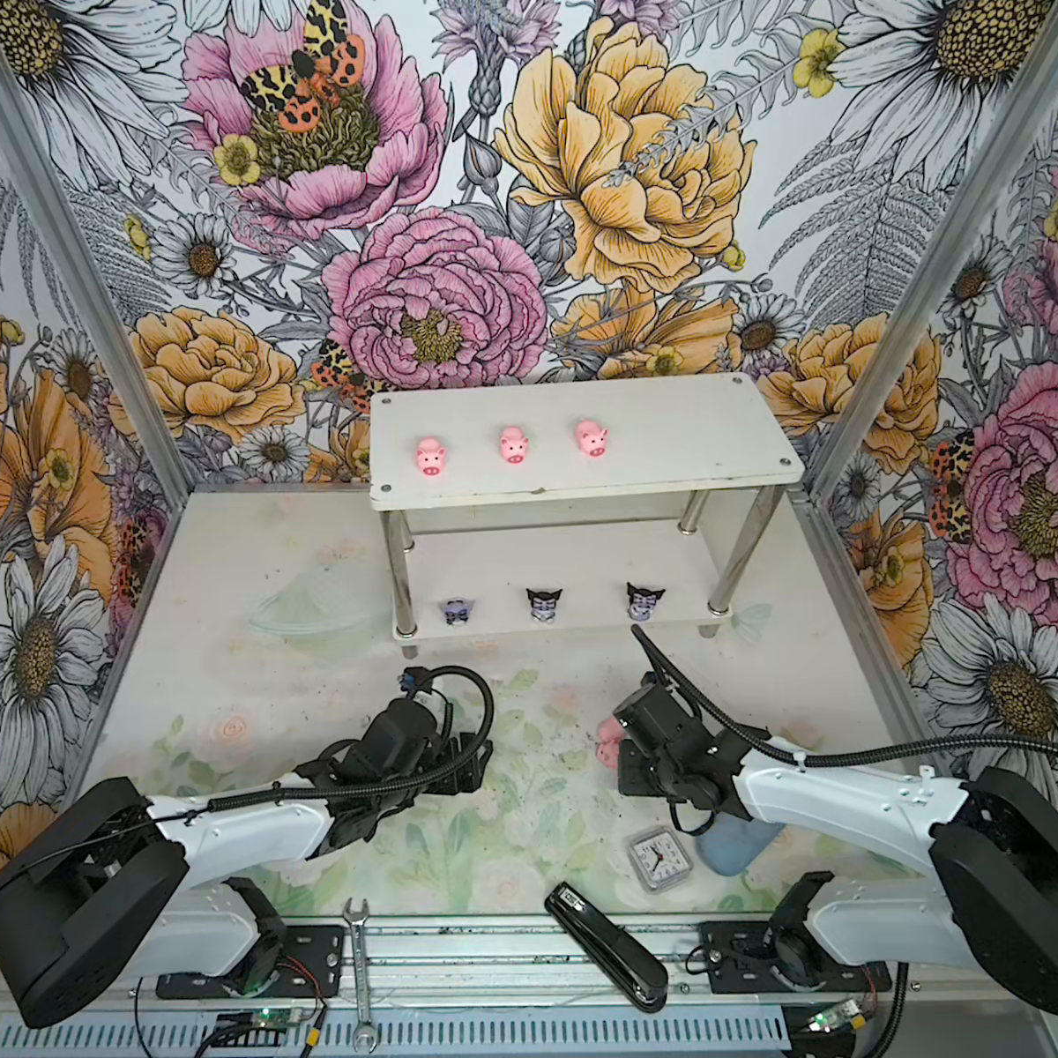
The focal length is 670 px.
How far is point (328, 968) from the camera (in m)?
0.742
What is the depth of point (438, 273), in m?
0.959
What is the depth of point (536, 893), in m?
0.804
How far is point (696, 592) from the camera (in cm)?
102.3
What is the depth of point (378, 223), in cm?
90.6
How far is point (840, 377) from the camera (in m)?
1.107
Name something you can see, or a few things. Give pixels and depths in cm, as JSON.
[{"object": "black white kuromi toy", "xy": [543, 603], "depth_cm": 93.7}, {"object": "small square white clock", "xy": [661, 858], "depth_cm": 80.7}, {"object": "black stapler", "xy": [621, 959], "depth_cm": 70.6}]
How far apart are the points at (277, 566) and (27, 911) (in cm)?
71.1
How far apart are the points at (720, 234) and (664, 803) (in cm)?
77.3
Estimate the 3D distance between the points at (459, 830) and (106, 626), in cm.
61.7
